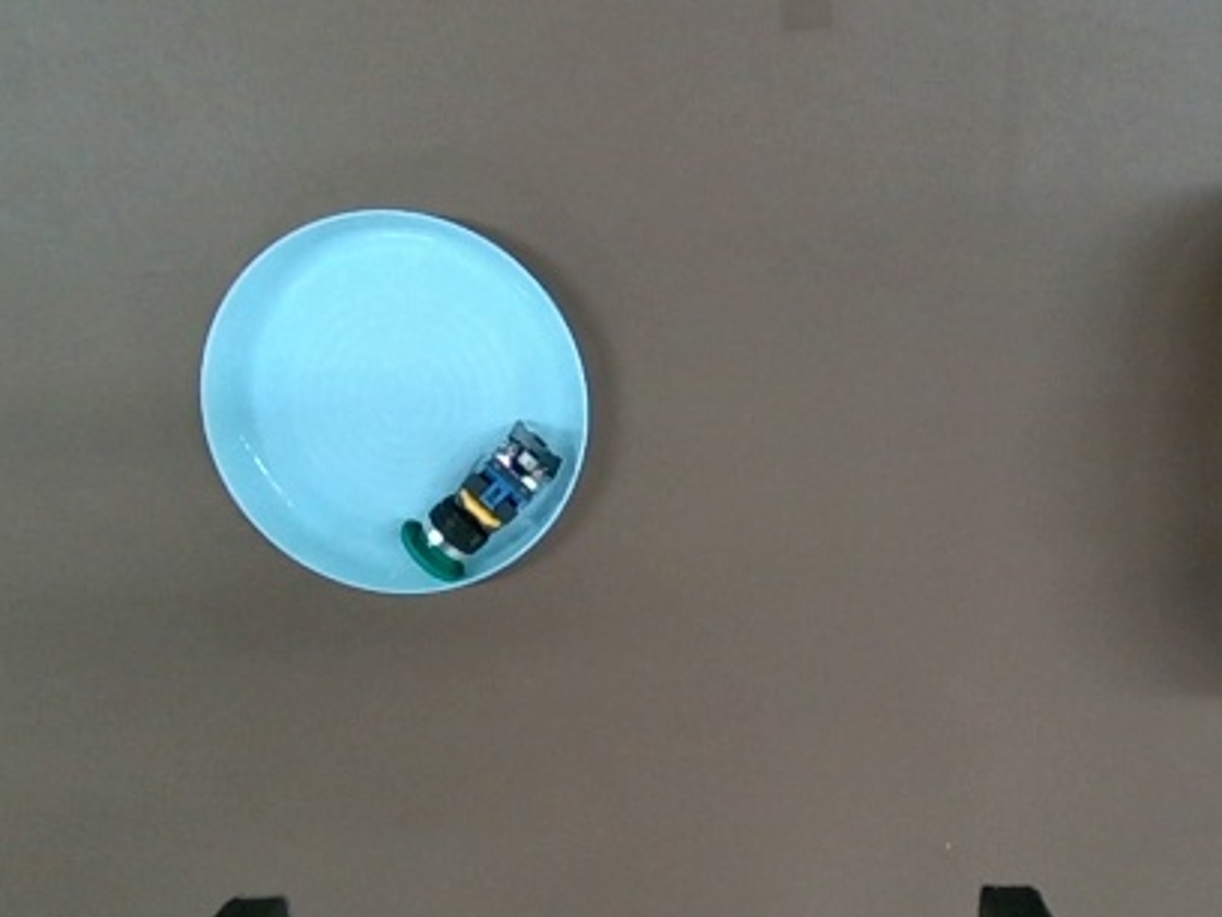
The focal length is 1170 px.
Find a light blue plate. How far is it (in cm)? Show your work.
Position in the image: (384, 346)
Endpoints: (202, 401), (585, 401)
Size in the image = 585 - 202 = 383 px
Real size ~ 18.6 cm
Depth = focal length * real size / size in the image = 1170 * 18.6 / 383 = 56.8 cm
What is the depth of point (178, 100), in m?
0.54
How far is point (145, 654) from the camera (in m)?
0.60
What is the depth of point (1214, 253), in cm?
54.4
